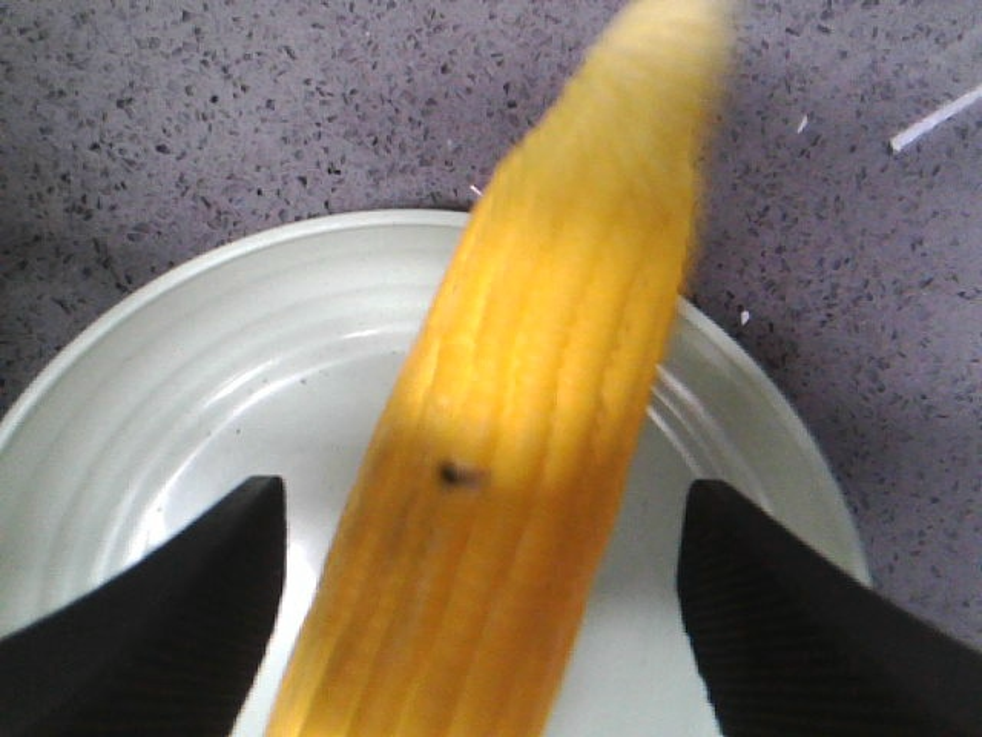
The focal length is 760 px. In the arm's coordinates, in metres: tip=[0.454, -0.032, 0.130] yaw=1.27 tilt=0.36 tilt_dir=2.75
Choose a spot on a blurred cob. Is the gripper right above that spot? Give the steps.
Blurred cob: at (537, 430)
Going straight down, the gripper lands at: (487, 511)
Error right in the picture: about 0.009 m
Error up in the picture: about 0.014 m
Picture right, in the arm's axes = (cos(yaw), sin(yaw)) = (cos(1.27), sin(1.27)) = (0.296, 0.955)
Picture up, in the arm's axes = (-sin(yaw), cos(yaw)) = (-0.955, 0.296)
Move = error right * picture right + error up * picture up = 0.009 * (0.296, 0.955) + 0.014 * (-0.955, 0.296) = (-0.011, 0.013) m
Goal = tip + move = (0.454, -0.032) + (-0.011, 0.013) = (0.443, -0.019) m
Length of the move = sqrt((-0.011)^2 + 0.013^2) = 0.017 m
Lined up (within 0.02 m)? 0.017 < 0.02, so yes
